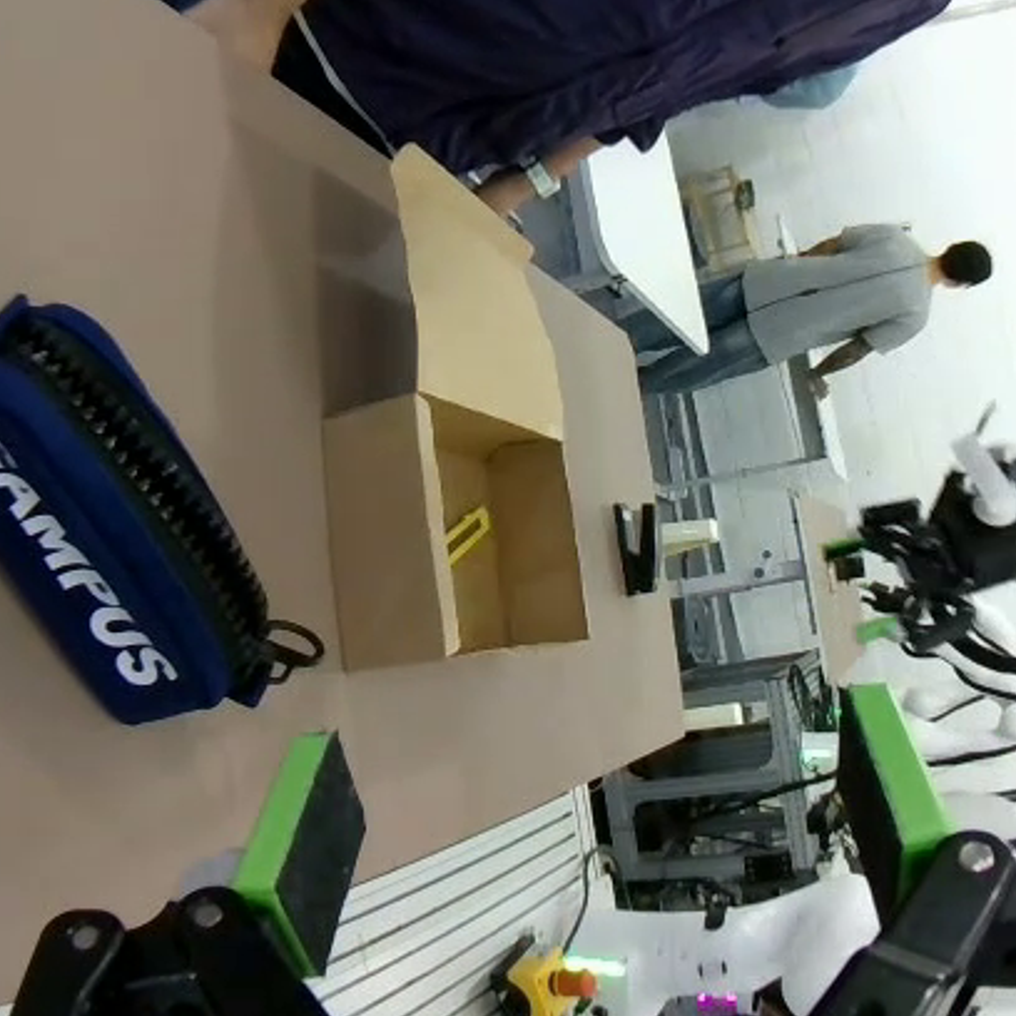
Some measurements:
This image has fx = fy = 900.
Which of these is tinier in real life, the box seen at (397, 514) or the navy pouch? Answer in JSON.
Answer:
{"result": "navy pouch"}
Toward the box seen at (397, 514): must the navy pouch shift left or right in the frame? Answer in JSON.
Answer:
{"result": "right"}
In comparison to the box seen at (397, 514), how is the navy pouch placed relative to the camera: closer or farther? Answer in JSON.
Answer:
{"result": "closer"}
